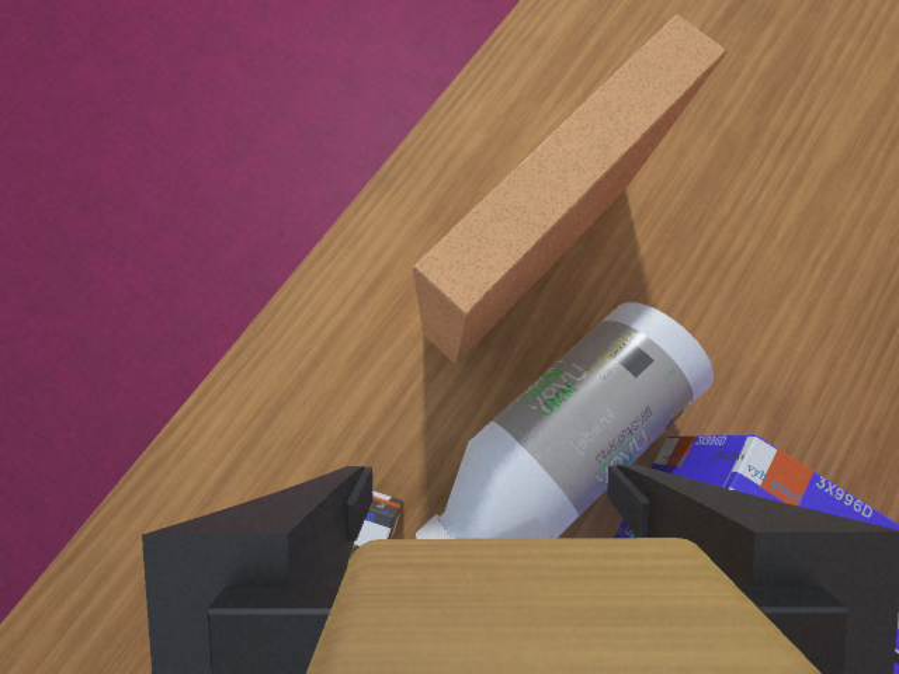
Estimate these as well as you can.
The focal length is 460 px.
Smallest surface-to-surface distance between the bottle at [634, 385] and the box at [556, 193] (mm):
36mm
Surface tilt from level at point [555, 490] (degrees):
17°
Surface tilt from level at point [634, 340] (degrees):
29°
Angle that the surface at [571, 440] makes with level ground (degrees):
4°
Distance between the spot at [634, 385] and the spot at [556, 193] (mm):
94mm
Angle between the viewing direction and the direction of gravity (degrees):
13°
